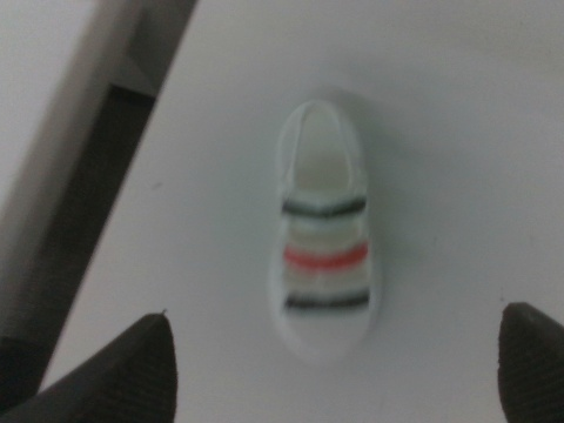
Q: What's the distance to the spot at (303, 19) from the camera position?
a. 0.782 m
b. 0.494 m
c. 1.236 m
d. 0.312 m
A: d
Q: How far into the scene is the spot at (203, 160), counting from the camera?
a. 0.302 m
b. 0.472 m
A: a
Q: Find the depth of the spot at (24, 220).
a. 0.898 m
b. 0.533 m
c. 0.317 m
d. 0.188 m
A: c
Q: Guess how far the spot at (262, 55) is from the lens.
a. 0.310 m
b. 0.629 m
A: a
